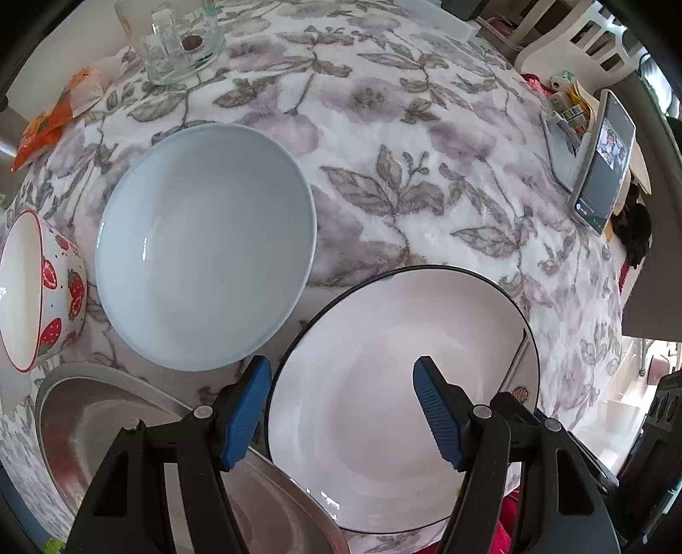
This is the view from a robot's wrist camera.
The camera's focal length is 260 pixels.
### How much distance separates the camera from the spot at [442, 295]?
Approx. 14.4 cm.

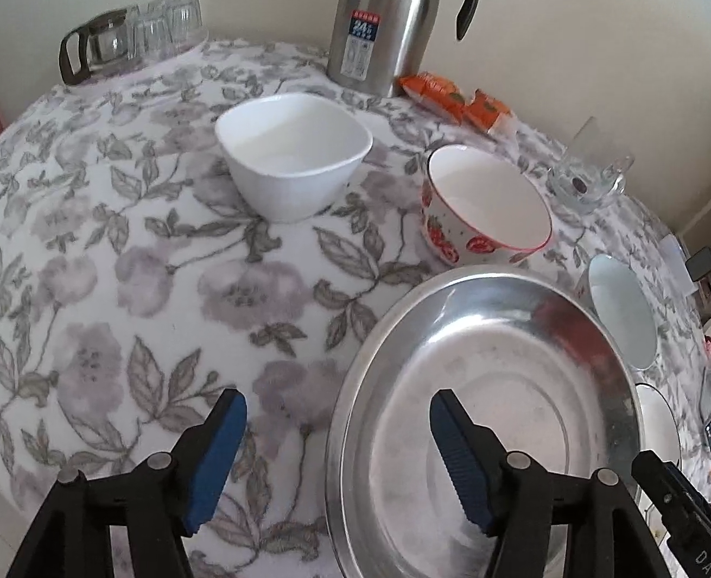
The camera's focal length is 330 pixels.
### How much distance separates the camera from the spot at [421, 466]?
Approx. 16.3 cm.

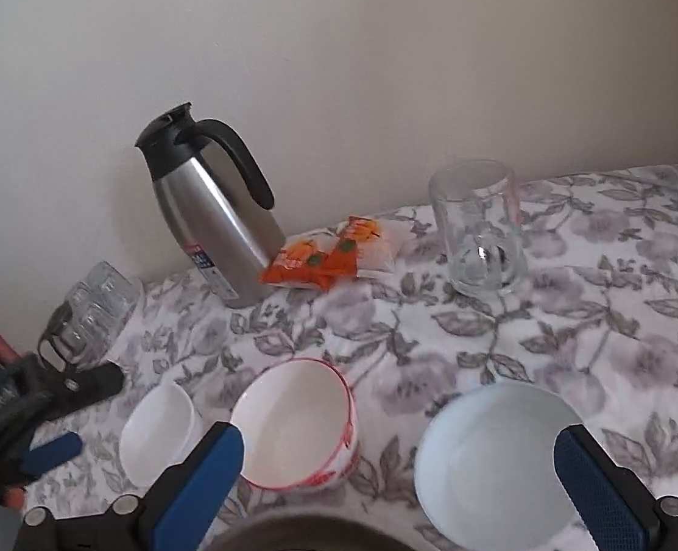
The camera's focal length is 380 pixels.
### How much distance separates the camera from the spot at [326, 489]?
Approx. 27.2 cm.

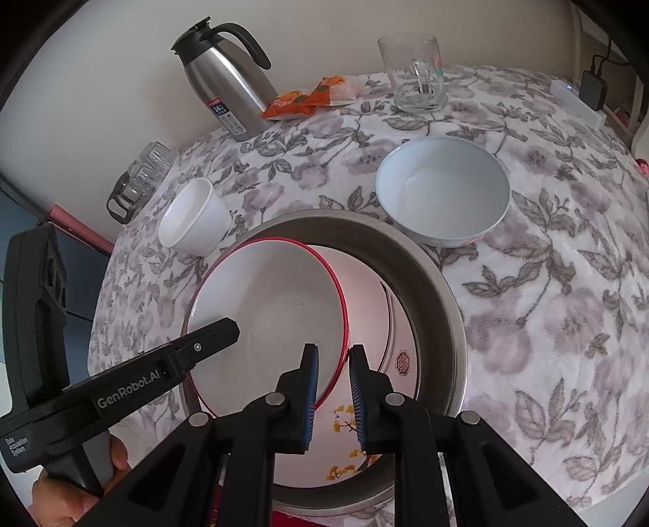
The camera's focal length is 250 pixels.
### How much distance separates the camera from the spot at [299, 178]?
Approx. 30.5 cm.

